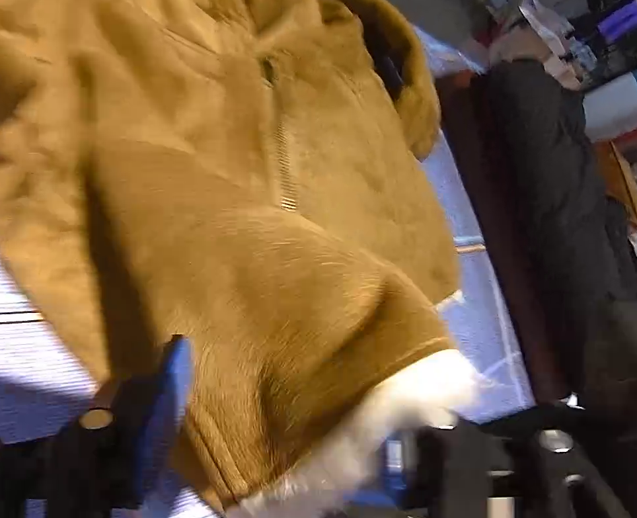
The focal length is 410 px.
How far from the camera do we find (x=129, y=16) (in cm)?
24.7

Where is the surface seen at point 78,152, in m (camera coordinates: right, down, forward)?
(-0.158, -0.070, 0.226)

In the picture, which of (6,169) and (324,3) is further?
(324,3)

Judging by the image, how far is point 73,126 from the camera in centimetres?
22.0

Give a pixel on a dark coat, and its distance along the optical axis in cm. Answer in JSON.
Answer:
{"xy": [553, 187], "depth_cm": 48.3}

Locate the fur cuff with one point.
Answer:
(401, 406)

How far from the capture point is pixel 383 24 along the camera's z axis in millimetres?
371

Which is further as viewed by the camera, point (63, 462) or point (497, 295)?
point (497, 295)

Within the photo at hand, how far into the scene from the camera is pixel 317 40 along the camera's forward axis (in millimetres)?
342

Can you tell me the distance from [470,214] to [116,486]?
56.6 centimetres

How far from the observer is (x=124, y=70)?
0.250m

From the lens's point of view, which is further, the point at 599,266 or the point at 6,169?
the point at 599,266

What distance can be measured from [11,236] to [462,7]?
2.916 meters

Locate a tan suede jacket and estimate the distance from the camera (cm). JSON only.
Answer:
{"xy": [236, 161], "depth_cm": 28.3}

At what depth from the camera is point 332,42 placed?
1.144 ft

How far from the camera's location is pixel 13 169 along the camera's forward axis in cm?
18.2

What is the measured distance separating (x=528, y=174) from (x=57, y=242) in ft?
1.771

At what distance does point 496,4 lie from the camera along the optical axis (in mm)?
2528

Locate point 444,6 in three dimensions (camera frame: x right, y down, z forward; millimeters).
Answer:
(831, -1529, 2056)

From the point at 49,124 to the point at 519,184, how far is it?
20.87 inches
